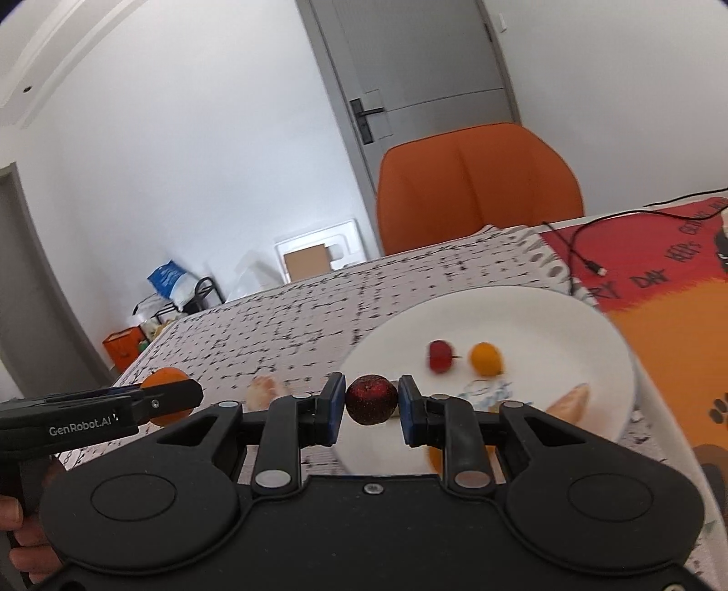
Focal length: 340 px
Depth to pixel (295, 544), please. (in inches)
1.6 in.
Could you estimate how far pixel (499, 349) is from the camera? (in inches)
9.9 in.
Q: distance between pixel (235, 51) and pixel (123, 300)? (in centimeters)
186.1 cm.
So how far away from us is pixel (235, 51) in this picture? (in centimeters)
129.8 cm.
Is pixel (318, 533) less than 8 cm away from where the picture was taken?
Yes.
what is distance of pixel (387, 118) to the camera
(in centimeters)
146.3 cm.
